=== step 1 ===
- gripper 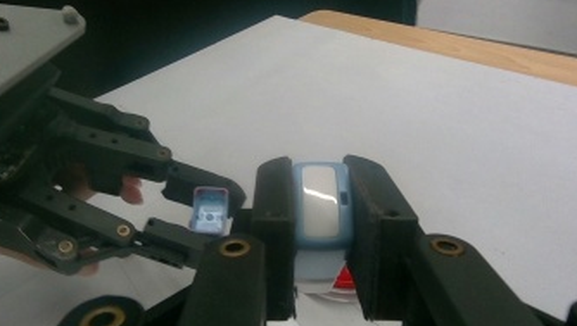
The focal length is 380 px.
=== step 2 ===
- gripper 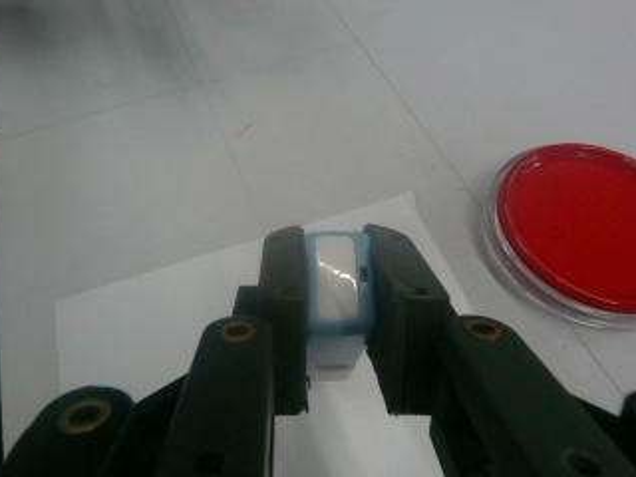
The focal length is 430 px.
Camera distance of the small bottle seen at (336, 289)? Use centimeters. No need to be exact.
8 cm
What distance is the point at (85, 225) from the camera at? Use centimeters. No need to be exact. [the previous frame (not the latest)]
15 cm
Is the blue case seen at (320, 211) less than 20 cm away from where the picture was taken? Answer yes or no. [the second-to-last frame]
yes
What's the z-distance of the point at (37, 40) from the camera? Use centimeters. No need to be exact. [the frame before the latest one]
13 cm
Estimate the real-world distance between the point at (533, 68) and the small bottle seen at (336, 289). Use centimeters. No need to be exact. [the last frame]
22 cm
